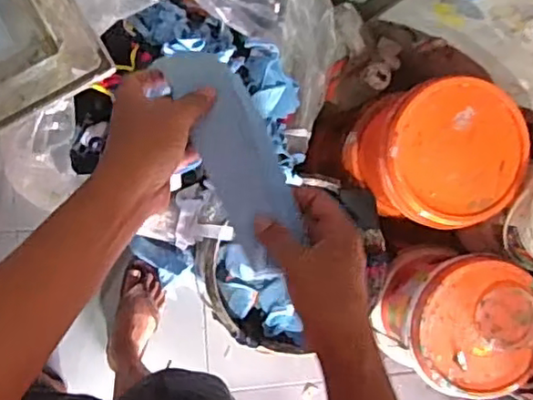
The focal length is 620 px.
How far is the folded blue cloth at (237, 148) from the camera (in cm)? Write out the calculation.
Edge pixels: (168, 55), (273, 269)
Physical size ≈ 18.8 cm
Apparent size = √((273 - 168)² + (269 - 55)²) = 238 px
Depth = focal length · physical size / apparent size = 620 · 18.8 / 238 = 49.0 cm
